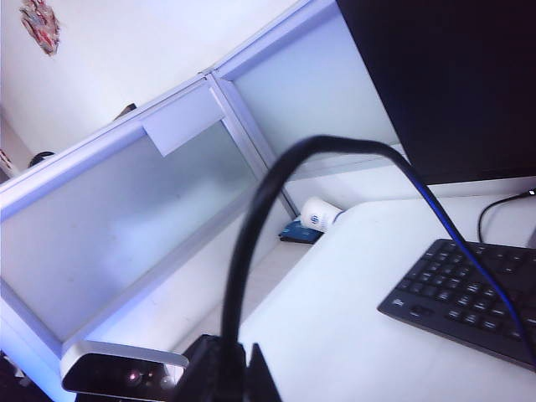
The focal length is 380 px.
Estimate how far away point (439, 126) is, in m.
0.47
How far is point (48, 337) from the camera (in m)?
0.68
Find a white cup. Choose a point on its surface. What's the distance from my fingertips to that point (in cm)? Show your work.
Where the fingertips would meet: at (237, 348), depth ≈ 9.6 cm
White cup: at (319, 213), depth ≈ 81.8 cm
Ahead = object depth - fingertip depth = 81.8 - 9.6 = 72.2 cm
Right of the fingertips ≈ 10.9 cm
Down from the fingertips ≈ -0.7 cm
Distance = √(ahead² + right² + down²) = √(72.2² + 10.9² + (-0.7)²) = 73.0 cm
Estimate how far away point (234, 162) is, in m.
0.93
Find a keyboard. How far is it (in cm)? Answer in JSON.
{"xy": [444, 296], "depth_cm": 42.9}
